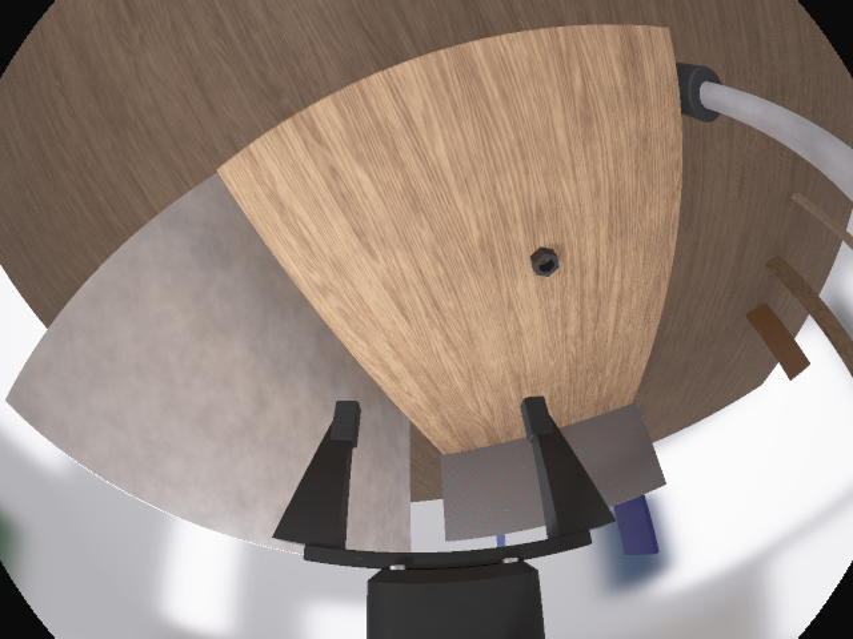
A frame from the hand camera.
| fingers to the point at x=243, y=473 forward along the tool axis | 4.8 cm. |
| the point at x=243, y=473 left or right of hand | Left. |
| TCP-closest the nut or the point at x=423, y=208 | The point at x=423, y=208. |
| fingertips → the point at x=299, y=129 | 35.5 cm. |
